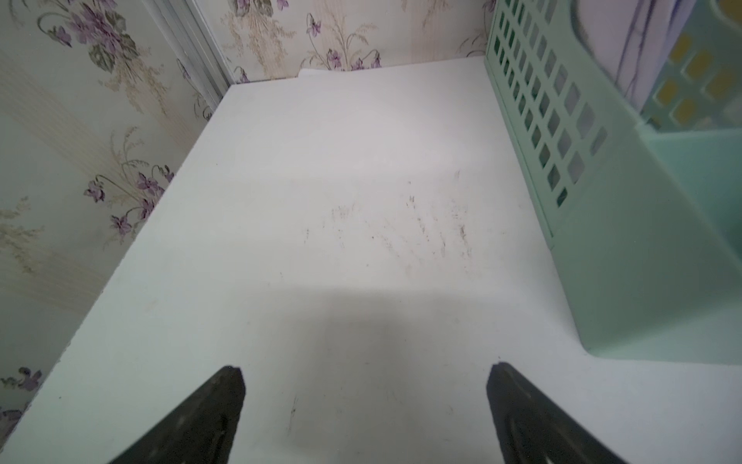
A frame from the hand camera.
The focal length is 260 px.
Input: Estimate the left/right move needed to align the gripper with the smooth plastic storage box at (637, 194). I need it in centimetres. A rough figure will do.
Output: Right: 12 centimetres
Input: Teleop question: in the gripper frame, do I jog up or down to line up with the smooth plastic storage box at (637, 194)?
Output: Up
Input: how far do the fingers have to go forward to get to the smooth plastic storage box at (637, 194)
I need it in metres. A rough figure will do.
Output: Approximately 0.04 metres
